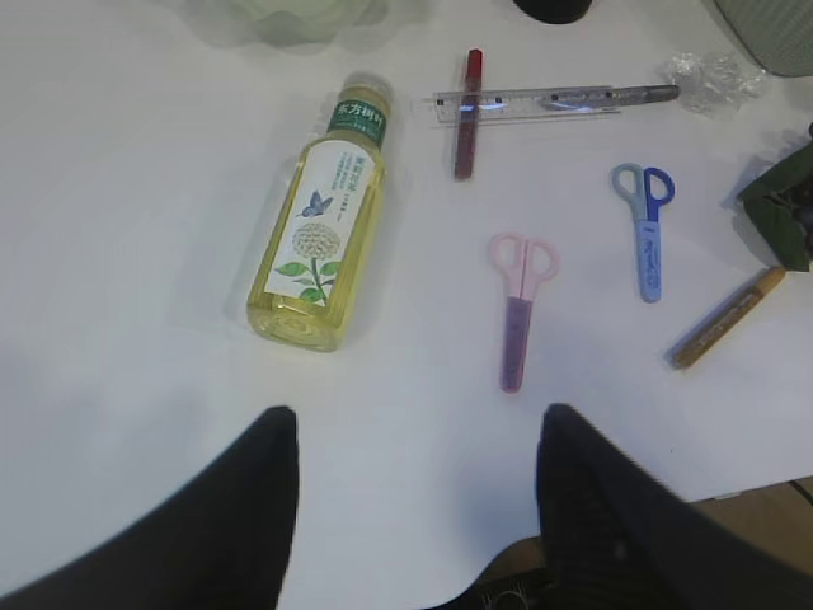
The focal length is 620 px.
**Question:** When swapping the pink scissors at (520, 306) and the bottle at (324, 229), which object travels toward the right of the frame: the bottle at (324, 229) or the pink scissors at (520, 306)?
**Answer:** the bottle

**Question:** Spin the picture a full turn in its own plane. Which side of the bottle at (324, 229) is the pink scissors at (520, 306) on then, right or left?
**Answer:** right

